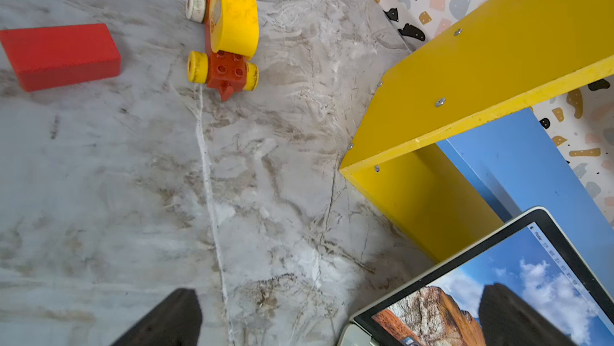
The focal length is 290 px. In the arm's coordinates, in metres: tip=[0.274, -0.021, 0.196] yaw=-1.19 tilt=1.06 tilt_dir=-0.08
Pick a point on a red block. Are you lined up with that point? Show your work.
Red block: at (58, 56)
Where the gripper would land if lowered straight down: (192, 286)
Error right in the picture ≈ -0.119 m
Error up in the picture ≈ 0.134 m
Picture right, in the arm's axes = (cos(yaw), sin(yaw)) = (cos(-1.19), sin(-1.19)) = (0.372, -0.928)
Picture up, in the arm's axes = (-sin(yaw), cos(yaw)) = (0.928, 0.372)
Move = error right · picture right + error up · picture up = -0.119 · (0.372, -0.928) + 0.134 · (0.928, 0.372) = (0.080, 0.160) m
New position = tip + move = (0.274, -0.021) + (0.080, 0.160) = (0.354, 0.139) m
Length of the move = √(0.080² + 0.160²) = 0.179 m
Lined up (within 0.02 m)? 0.179 ≥ 0.02, so no
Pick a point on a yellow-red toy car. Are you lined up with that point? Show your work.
Yellow-red toy car: at (227, 36)
Where the gripper would land if lowered straight down: (192, 286)
Error right in the picture ≈ -0.023 m (as if seen from straight overhead; perspective puts the point's pixel right of the landing spot)
Error up in the picture ≈ 0.179 m
Picture right, in the arm's axes = (cos(yaw), sin(yaw)) = (cos(-1.19), sin(-1.19)) = (0.372, -0.928)
Picture up, in the arm's axes = (-sin(yaw), cos(yaw)) = (0.928, 0.372)
Move = error right · picture right + error up · picture up = -0.023 · (0.372, -0.928) + 0.179 · (0.928, 0.372) = (0.158, 0.088) m
New position = tip + move = (0.274, -0.021) + (0.158, 0.088) = (0.432, 0.067) m
Length of the move = √(0.158² + 0.088²) = 0.181 m
Lined up (within 0.02 m)? 0.181 ≥ 0.02, so no
